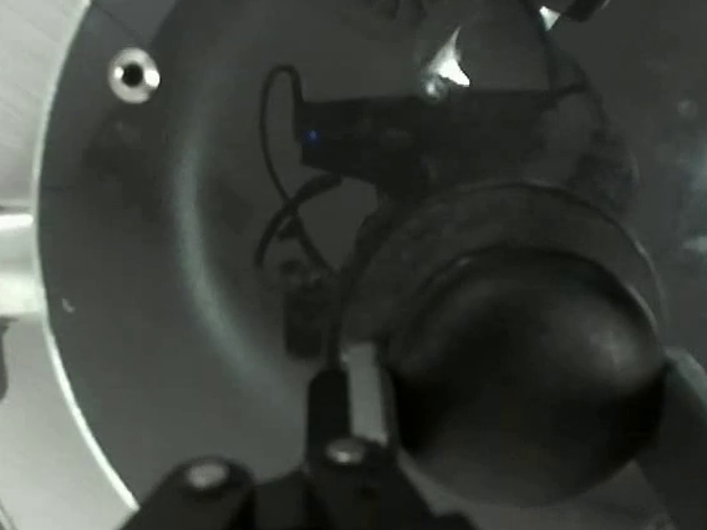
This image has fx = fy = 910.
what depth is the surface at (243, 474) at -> The camera is separated from the surface at (243, 474) by 4.6 inches.
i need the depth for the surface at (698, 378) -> The range from the camera to the surface at (698, 378) is 6.0 inches.
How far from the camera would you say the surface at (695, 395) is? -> The camera is separated from the surface at (695, 395) by 5.8 inches.
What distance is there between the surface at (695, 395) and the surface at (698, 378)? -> The vector from the surface at (695, 395) to the surface at (698, 378) has a length of 0.3 inches.
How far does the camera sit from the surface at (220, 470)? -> From the viewpoint of this photo, the surface at (220, 470) is 4.6 inches away.
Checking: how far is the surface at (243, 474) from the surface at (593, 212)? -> Taking depth into account, the surface at (243, 474) and the surface at (593, 212) are 3.6 inches apart.
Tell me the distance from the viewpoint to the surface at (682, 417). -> The picture puts the surface at (682, 417) at a depth of 5.8 inches.
